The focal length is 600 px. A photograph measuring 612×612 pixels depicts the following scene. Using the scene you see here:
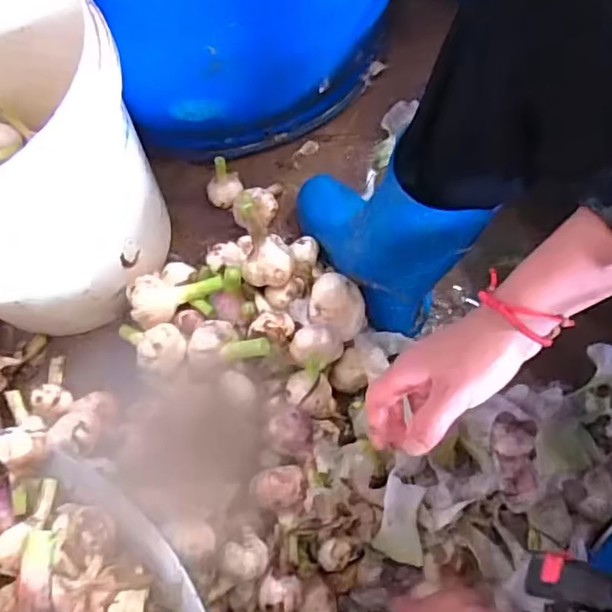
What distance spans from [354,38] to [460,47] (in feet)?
1.083

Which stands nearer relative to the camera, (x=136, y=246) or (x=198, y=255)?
(x=136, y=246)

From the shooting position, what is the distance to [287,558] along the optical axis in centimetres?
56.3

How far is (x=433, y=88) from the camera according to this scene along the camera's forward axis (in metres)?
0.468

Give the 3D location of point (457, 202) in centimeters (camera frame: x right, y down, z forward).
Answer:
(13.0, -9.3, 52.3)

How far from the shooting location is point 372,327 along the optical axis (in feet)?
2.289

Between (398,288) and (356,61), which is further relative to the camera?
(356,61)

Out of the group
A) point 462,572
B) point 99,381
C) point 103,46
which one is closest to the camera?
point 103,46

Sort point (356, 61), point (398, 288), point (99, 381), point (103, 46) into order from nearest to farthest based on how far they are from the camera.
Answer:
point (103, 46) → point (398, 288) → point (99, 381) → point (356, 61)

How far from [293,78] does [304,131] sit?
0.334 feet

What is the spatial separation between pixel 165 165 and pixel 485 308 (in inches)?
21.78

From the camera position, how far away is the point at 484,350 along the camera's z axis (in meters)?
0.374

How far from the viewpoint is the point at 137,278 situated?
2.218 feet

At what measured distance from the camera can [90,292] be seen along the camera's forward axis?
63.5 centimetres

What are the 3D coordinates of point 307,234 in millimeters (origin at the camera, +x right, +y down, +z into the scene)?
(0, -92, 740)

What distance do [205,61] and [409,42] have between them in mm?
355

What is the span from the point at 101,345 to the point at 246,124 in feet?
1.127

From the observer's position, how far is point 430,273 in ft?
1.981

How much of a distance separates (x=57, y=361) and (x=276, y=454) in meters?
0.296

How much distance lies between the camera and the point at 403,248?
1.859 ft

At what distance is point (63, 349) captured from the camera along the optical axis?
0.730 metres

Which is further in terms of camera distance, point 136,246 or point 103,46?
point 136,246

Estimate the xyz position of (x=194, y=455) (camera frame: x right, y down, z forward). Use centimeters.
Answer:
(-11.5, 14.9, 61.4)
